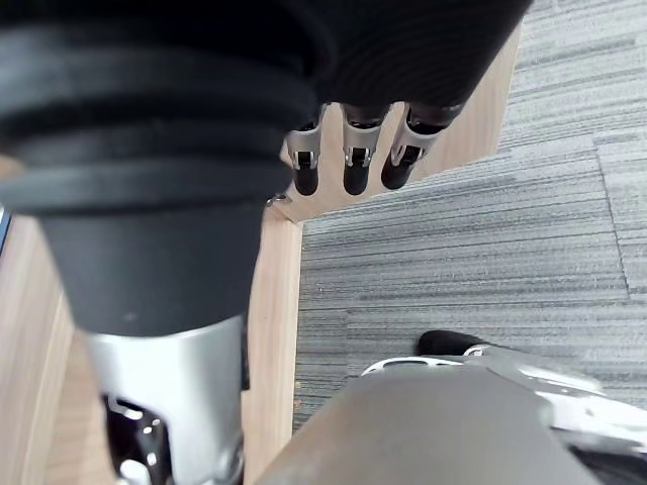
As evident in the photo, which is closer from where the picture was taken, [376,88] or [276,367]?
[376,88]

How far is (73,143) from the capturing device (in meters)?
0.056

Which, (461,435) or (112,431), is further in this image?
(461,435)

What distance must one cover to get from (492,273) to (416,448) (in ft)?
1.898

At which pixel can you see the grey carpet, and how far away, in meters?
[485, 232], 0.611 meters

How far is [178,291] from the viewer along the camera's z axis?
6.3 cm

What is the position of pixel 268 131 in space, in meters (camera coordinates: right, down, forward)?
(-0.010, -0.028, 0.070)

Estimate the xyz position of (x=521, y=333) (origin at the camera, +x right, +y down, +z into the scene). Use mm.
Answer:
(365, 141, 540)

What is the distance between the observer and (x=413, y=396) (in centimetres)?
12.5

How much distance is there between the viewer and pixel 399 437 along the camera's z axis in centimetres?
10.2

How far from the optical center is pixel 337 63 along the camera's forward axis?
76 mm

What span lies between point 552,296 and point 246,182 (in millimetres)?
645

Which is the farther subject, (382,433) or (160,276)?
(382,433)

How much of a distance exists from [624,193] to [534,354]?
1.089 feet

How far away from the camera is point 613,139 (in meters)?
0.569

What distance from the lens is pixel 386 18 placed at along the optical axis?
65 millimetres

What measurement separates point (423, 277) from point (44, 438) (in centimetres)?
60.6

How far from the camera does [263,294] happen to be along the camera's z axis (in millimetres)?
696
